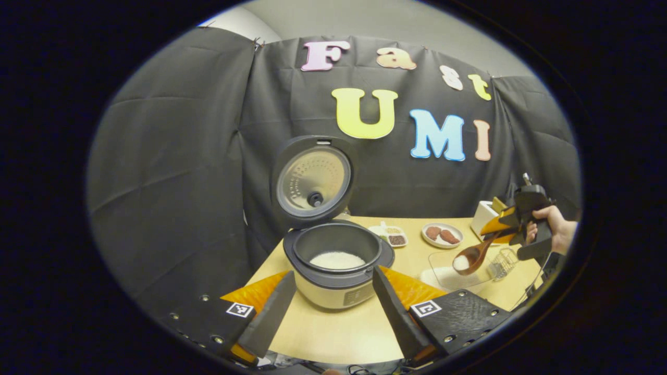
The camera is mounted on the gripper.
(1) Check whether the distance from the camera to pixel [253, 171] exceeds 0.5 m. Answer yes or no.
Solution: yes
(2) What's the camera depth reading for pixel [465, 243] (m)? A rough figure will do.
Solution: 0.57
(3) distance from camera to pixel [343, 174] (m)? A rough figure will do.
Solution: 0.48
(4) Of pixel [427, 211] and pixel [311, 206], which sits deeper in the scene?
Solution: pixel [427, 211]
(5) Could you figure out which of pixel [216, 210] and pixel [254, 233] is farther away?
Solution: pixel [254, 233]
